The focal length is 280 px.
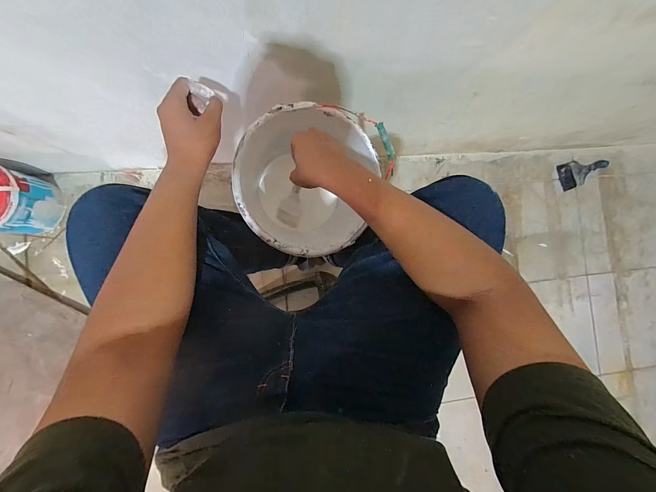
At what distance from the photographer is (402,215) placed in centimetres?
35.3

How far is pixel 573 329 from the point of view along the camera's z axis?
1.084 metres

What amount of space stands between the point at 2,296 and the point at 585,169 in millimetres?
2032

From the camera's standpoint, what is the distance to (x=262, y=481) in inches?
12.54

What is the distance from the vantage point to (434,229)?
0.345 meters

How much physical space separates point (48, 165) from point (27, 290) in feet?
1.268

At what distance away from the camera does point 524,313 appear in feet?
0.929

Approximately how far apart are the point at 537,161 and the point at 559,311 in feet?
1.941

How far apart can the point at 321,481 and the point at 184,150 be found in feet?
1.444

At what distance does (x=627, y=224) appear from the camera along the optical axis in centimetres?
113.8

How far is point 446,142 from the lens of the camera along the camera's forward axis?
955mm

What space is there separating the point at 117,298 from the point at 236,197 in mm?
249

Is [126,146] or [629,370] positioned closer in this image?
[126,146]

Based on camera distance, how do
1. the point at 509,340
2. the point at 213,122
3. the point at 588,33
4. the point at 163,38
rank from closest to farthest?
the point at 509,340
the point at 213,122
the point at 163,38
the point at 588,33

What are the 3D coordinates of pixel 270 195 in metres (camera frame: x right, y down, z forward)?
(-0.143, -0.126, 0.698)

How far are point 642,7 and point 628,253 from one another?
106.7cm

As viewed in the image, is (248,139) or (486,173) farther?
(486,173)

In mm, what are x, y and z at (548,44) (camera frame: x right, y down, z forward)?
(411, -374, 524)

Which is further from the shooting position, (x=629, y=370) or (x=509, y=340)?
(x=629, y=370)

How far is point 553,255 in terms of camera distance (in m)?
1.084

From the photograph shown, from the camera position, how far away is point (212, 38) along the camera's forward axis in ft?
1.469

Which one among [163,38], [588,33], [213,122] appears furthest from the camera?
[588,33]

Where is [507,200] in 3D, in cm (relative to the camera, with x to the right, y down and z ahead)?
(69.2, -17.6, 108.5)
